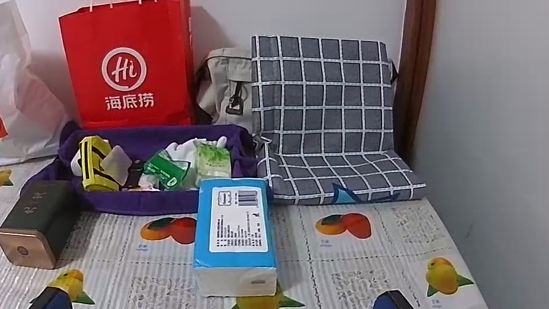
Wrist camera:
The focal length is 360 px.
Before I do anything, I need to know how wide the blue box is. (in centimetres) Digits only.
8.6
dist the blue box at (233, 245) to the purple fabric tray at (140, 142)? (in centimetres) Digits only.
36.2
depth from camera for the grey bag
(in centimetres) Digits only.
65.8
